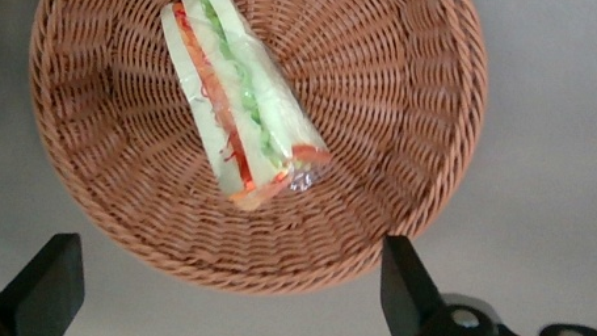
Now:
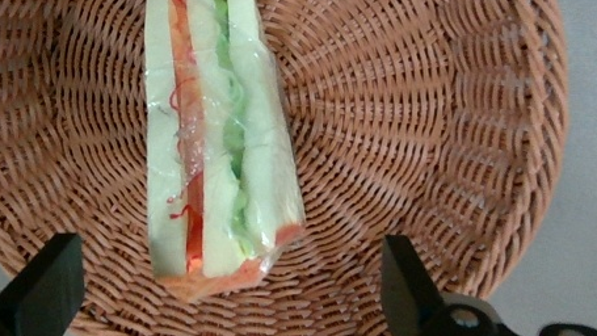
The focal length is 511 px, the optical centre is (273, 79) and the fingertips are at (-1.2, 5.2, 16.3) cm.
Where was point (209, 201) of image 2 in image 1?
[245, 143]
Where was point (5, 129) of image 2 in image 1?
[99, 157]
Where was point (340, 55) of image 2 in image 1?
[310, 25]
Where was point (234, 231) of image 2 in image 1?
[265, 154]
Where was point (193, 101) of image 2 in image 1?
[216, 87]
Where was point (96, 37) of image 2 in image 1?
[138, 73]
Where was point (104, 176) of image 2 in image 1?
[177, 170]
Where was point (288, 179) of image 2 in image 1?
[293, 116]
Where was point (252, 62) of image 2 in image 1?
[245, 49]
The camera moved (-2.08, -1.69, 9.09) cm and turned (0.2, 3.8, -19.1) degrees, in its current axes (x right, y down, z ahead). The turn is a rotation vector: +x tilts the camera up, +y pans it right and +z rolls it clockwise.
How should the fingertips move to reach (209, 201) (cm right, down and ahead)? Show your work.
In image 1: (245, 143)
Lens distortion: small
Corrected for the turn = (245, 143) rotated by (-0.2, -3.8, 19.1) degrees = (192, 127)
Parallax in y = 127 - 201 = -74 px
Pixels from centre = 127 - 79 = 48 px
Depth = (focal length * move down - pixels from centre * move ahead) / parallax = (511 * (-1.69) - 48 * 9.09) / (-74) = (-863.59 - 436.32) / (-74) = -1299.91 / (-74) = 17.6 cm
Right of the camera = (x - centre x) * depth / focal length = (209 - 273) * 17.6 / 511 = -2.2 cm
Down from the camera = (y - centre y) * depth / focal length = (201 - 79) * 17.6 / 511 = 4.2 cm
From the fingertips = (right, down, depth) - fingertips = (-2.2, 4.2, 17.6) - (-1.2, 5.2, 16.3) = (-1.0, -1.0, 1.3) cm
Is that point where the fingertips would close? maybe
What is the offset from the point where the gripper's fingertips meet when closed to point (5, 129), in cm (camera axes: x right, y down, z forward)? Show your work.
In image 1: (99, 157)
Lens distortion: small
Corrected for the turn = (99, 157) rotated by (-0.2, -3.8, 19.1) degrees = (44, 92)
Parallax in x = 44 - 5 = 39 px
Pixels from centre = 44 - 273 = -229 px
Depth = (focal length * move right - pixels from centre * move ahead) / parallax = (511 * (-2.08) - (-229) * 9.09) / 39 = (-1062.88 - (-2081.61)) / 39 = 1018.73 / 39 = 26.1 cm
Right of the camera ~ -13.8 cm
Down from the camera ~ 2.6 cm
From the fingertips = (right, down, depth) - fingertips = (-13.8, 2.6, 26.1) - (-1.2, 5.2, 16.3) = (-12.6, -2.6, 9.8) cm
Is that point where the fingertips would close? no
